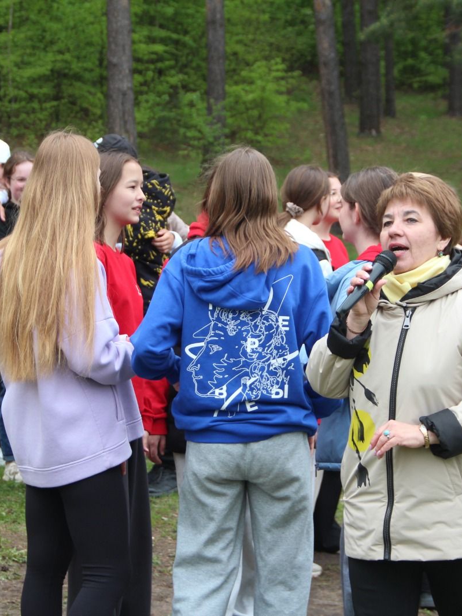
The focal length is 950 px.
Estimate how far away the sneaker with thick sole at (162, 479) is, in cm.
624.6
